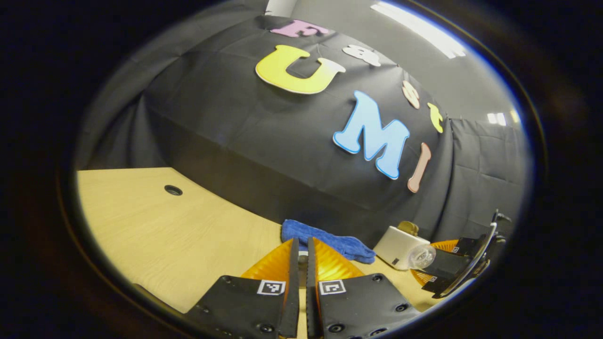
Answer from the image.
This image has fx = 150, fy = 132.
At what distance from the camera does pixel (302, 172) appear? -> about 516 mm
Q: distance between pixel (213, 81) and pixel (302, 172)? -> about 562 mm
Compare the depth of pixel (377, 246) and pixel (213, 81). Which is farther? -> pixel (377, 246)
